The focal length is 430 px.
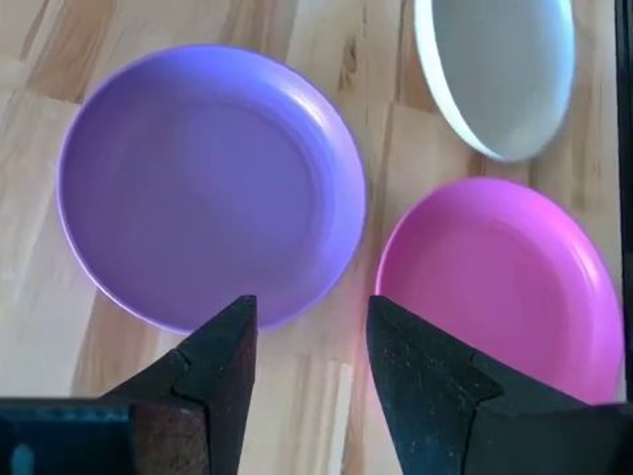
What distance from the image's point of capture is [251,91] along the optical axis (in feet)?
1.013

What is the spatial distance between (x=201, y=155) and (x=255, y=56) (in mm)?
78

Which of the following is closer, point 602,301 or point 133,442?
point 133,442

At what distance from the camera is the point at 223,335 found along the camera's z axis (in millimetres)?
78

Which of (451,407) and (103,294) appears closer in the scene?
(451,407)

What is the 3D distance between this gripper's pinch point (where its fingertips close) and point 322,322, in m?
0.192

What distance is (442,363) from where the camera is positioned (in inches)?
2.83

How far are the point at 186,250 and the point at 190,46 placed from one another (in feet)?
0.450

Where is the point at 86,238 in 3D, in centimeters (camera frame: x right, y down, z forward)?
(-14.1, 0.0, 25.0)

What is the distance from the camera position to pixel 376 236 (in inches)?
12.78

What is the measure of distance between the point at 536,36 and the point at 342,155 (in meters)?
0.231

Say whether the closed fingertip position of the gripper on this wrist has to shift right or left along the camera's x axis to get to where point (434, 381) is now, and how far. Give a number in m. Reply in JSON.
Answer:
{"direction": "right", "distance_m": 0.019}

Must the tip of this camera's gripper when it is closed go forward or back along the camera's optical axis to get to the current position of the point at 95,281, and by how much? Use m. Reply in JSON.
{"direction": "forward", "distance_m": 0.125}

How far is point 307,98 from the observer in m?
0.306

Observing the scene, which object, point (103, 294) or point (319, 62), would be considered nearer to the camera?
point (103, 294)

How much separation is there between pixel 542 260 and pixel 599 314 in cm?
5.6

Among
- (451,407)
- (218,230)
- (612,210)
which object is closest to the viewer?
(451,407)

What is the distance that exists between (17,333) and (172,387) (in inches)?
9.57

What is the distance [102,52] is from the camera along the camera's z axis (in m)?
0.294

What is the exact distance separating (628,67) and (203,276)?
1.516 ft

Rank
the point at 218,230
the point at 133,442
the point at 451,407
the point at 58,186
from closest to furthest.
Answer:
the point at 133,442 → the point at 451,407 → the point at 58,186 → the point at 218,230

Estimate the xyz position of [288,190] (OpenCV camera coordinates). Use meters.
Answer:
(-0.021, -0.034, 0.310)

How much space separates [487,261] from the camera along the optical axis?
1.134ft

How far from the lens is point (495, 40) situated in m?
0.381

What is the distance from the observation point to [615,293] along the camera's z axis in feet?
1.130

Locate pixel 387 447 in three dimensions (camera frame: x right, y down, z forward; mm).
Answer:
(47, 143, 292)

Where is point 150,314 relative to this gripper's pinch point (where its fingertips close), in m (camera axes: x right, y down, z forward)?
(-0.100, 0.027, 0.140)
